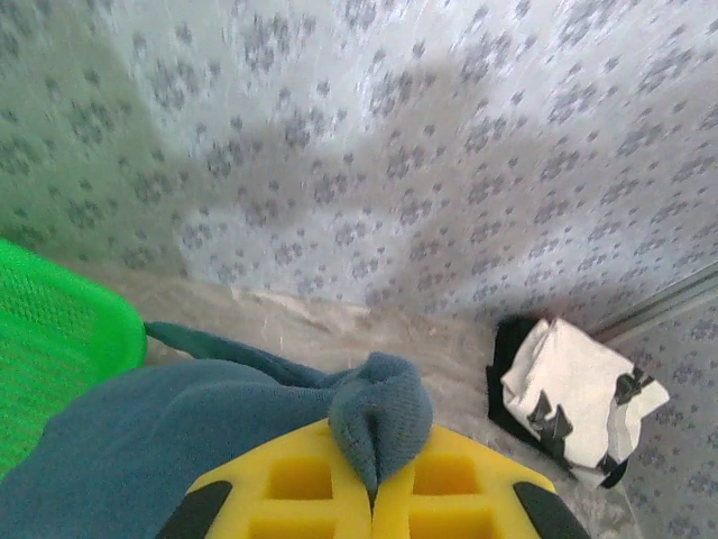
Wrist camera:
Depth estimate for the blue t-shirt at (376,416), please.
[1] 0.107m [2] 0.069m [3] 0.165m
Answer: [2]
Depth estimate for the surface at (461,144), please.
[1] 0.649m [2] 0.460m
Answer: [2]
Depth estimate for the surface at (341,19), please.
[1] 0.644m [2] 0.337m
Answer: [2]
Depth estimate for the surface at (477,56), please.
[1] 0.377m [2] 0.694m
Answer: [1]
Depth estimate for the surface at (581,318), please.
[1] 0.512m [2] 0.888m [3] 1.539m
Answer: [2]
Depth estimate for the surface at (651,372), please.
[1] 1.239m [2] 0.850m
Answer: [2]
